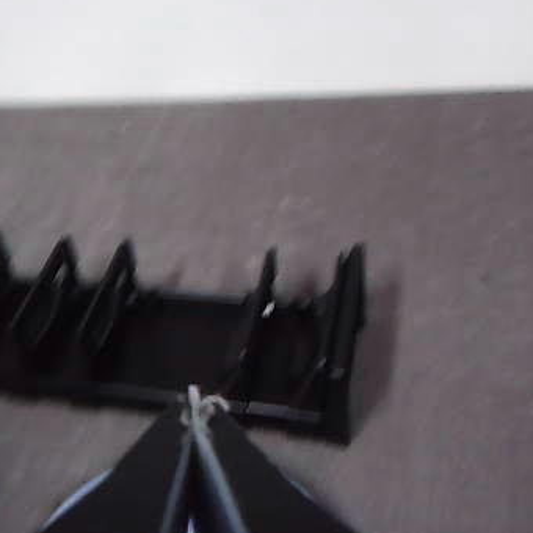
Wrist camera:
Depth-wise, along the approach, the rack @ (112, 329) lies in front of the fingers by 386mm.
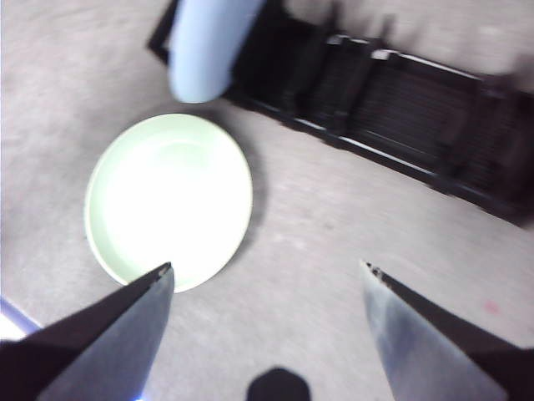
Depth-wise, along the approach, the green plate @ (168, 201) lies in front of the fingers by 294mm.
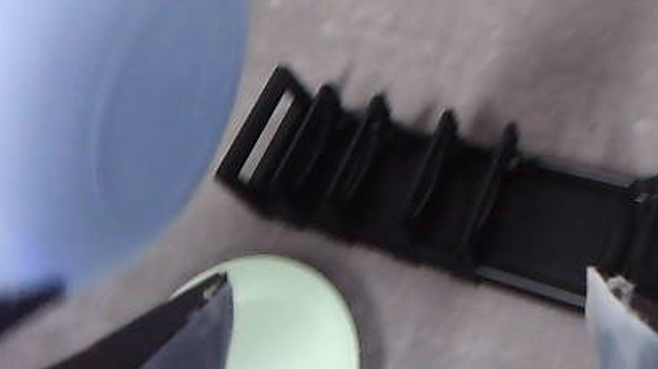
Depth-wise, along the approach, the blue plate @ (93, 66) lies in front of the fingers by 153mm.
